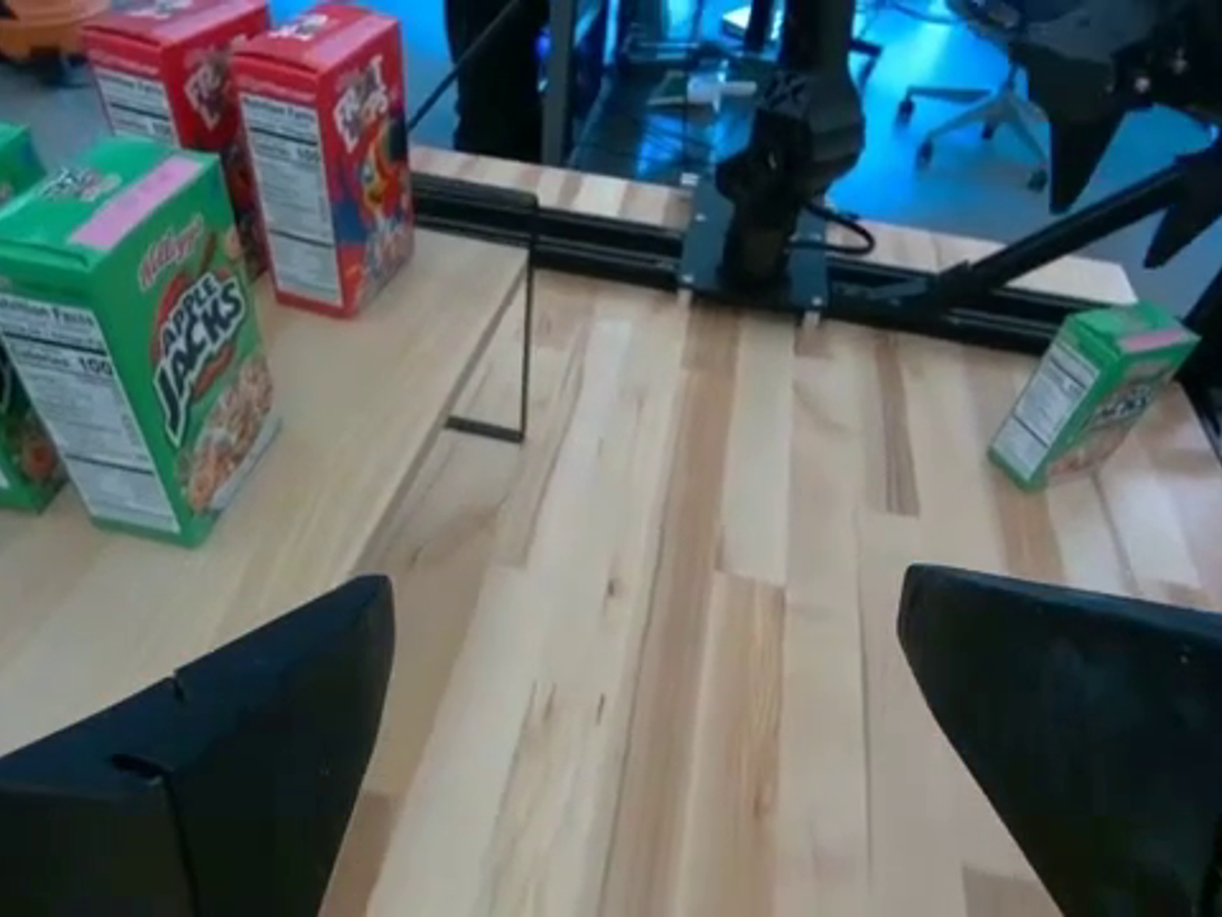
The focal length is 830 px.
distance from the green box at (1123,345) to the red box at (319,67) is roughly forty-eight centimetres
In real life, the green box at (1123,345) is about fourteen centimetres long.
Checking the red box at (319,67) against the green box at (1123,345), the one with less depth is the red box.
